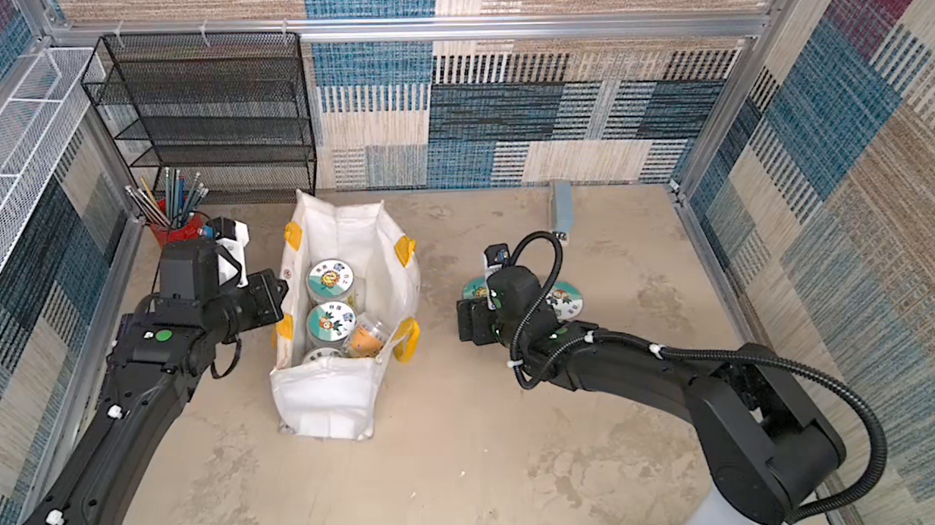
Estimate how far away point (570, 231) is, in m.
1.132
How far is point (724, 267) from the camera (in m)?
1.145
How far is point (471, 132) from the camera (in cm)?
116.8
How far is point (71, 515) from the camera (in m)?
0.427
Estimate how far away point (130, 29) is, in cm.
94.6
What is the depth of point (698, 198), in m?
1.227
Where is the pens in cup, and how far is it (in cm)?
(180, 204), 106.6 cm
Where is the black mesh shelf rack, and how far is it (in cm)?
(169, 100), 109.0 cm
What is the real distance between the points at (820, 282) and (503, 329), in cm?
51.9
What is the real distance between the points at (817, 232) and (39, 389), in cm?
125.2
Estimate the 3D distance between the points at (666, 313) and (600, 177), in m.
0.353
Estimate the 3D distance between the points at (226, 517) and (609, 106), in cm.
98.5
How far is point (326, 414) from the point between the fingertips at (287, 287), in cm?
22.0
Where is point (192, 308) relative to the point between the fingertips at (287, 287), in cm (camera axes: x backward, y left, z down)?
21.1, 6.1, 0.8
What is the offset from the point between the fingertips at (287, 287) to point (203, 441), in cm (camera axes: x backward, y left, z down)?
-9.0, 14.7, 24.9
